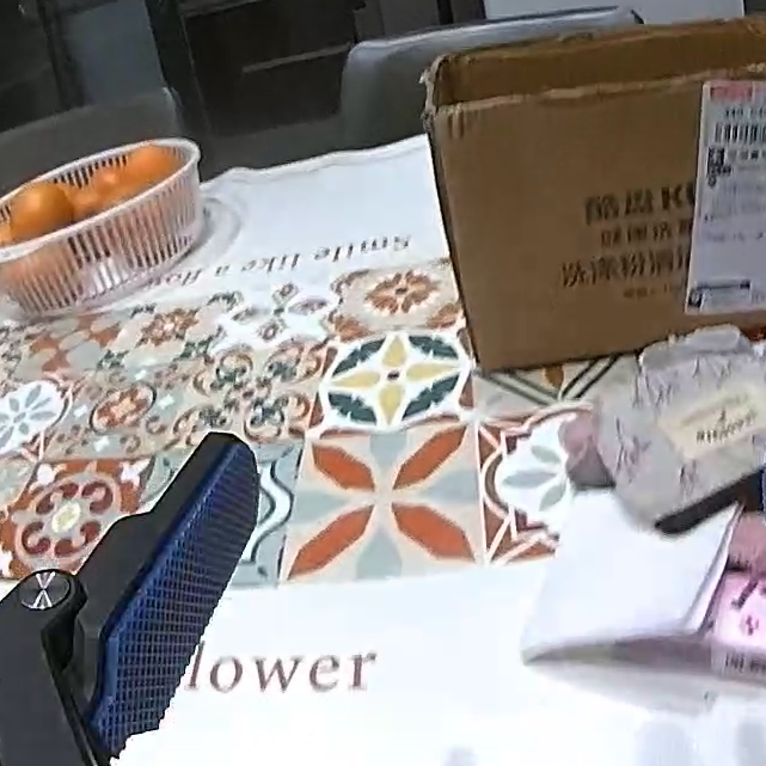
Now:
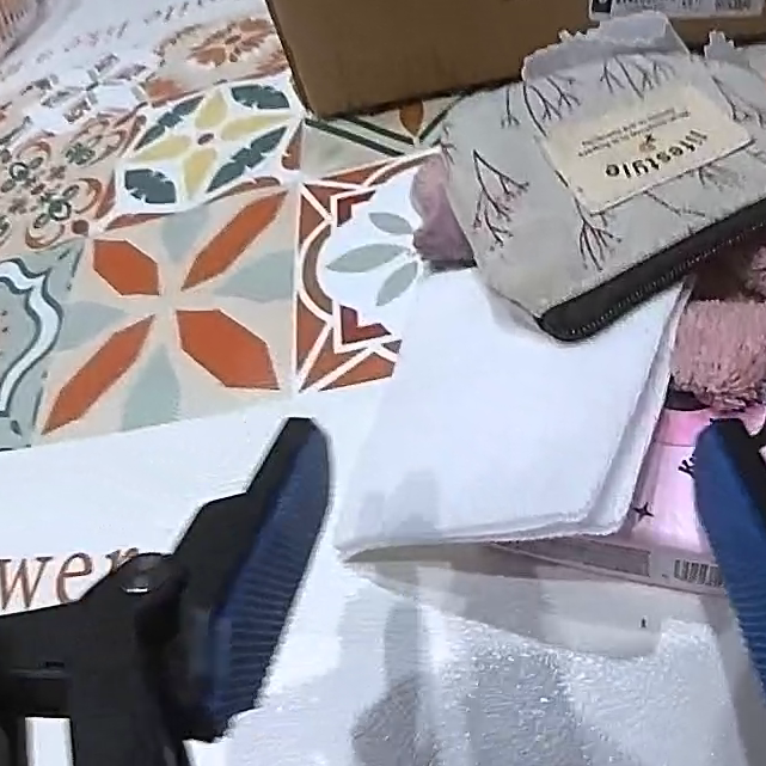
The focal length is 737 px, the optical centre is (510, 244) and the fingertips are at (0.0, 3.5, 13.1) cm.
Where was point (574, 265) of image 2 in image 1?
[676, 494]
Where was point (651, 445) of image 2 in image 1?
[716, 589]
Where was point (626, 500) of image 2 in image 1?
[702, 617]
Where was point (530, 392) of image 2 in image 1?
[648, 563]
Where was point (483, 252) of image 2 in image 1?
[623, 484]
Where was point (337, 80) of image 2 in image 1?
[504, 349]
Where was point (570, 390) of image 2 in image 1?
[672, 561]
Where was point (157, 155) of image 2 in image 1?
[353, 384]
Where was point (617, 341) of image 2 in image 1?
[699, 534]
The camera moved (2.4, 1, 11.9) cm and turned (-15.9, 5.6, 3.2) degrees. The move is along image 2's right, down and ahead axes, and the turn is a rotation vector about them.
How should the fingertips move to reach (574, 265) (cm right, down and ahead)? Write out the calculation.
Same point in image 1: (676, 494)
Lens distortion: too large to triangulate
Estimated depth ~ 15.7 cm
Right of the camera = (x - centre x) * depth / focal length = (574 - 510) * 15.7 / 737 = 1.4 cm
Down from the camera = (y - centre y) * depth / focal length = (265 - 244) * 15.7 / 737 = 0.4 cm
From the fingertips = (right, down, depth) - fingertips = (1.4, 0.4, 15.7) - (0.0, 3.5, 13.1) = (1.4, -3.1, 2.6) cm
Between the fingers? no
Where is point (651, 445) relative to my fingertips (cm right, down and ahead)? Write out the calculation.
Same point in image 1: (716, 589)
Lens distortion: too large to triangulate
Estimated depth ~ 13.7 cm
Right of the camera ~ 2.7 cm
Down from the camera ~ 3.9 cm
From the fingertips = (right, down, depth) - fingertips = (2.7, 3.9, 13.7) - (0.0, 3.5, 13.1) = (2.7, 0.4, 0.6) cm
Between the fingers? maybe
